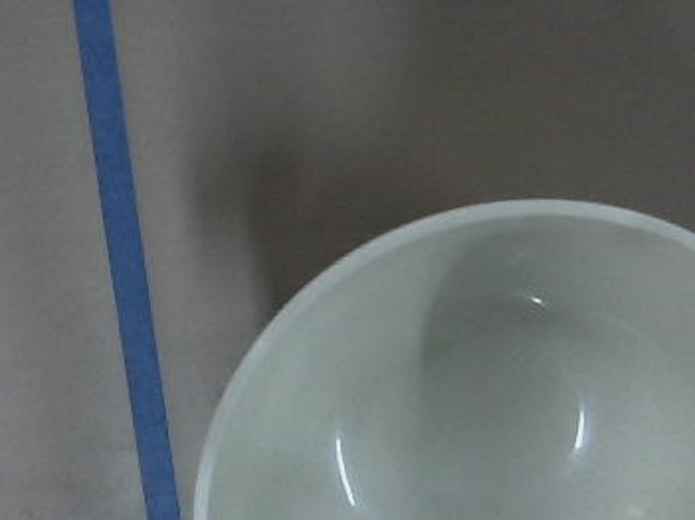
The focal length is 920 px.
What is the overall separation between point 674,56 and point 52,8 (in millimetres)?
170

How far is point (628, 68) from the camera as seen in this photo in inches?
10.03

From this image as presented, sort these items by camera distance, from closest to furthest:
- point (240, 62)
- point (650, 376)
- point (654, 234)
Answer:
1. point (654, 234)
2. point (240, 62)
3. point (650, 376)

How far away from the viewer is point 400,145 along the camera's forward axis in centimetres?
25.6

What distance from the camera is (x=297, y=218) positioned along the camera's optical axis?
0.851ft

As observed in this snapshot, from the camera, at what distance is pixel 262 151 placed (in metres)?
0.255

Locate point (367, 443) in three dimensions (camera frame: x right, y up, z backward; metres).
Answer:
(0.006, -0.055, -0.275)

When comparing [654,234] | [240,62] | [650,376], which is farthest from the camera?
[650,376]

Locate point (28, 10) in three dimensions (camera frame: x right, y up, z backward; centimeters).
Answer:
(-8.6, 6.7, -24.5)

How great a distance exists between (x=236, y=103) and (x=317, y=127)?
0.023 m

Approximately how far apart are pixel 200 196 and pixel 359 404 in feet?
0.252

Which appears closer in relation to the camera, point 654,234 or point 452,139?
point 654,234

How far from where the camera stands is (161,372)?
0.268 meters

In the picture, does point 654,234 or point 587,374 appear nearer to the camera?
point 654,234

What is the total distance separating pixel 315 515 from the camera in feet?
0.874

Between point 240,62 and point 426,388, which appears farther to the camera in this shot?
point 426,388

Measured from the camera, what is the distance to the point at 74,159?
25.3 cm

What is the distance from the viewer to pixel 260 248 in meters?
0.261

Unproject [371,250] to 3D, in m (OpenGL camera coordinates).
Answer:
(0.005, 0.002, -0.190)

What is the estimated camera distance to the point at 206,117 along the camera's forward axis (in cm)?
25.2

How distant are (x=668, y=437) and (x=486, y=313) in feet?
0.206

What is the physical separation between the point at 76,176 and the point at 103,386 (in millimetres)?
62
